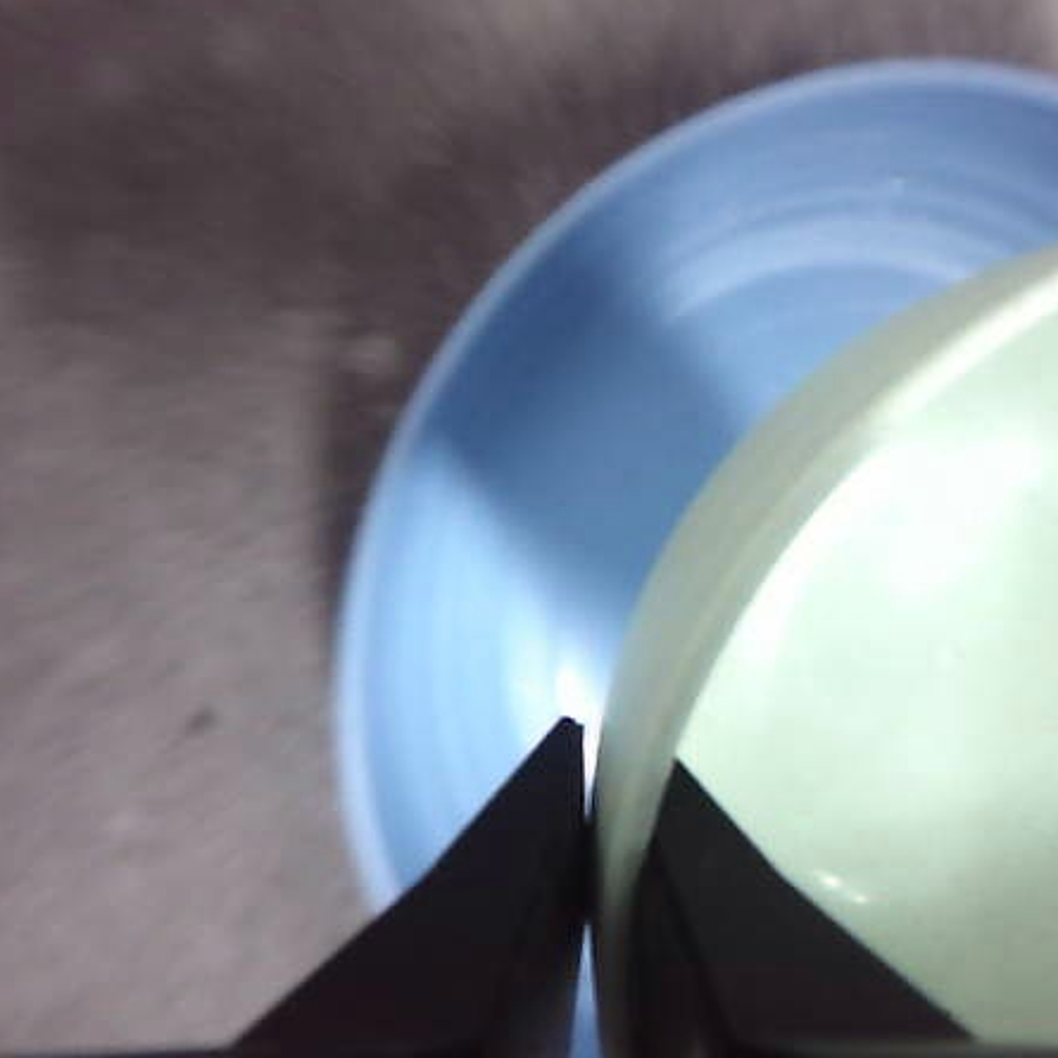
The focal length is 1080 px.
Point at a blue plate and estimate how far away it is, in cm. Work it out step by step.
Pixel: (666, 307)
Edge pixels: (338, 669), (1042, 77)
Size in the image = √((1042 − 338)² + (669 − 77)²) = 920 px
Real size ≈ 15.1 cm
Depth = focal length × real size ÷ size in the image = 1080 × 15.1 ÷ 920 = 17.7 cm
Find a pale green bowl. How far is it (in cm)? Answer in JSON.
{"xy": [990, 635], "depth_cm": 16.3}
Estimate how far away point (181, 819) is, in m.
0.190
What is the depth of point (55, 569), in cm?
17.8
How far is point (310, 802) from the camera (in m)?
0.195
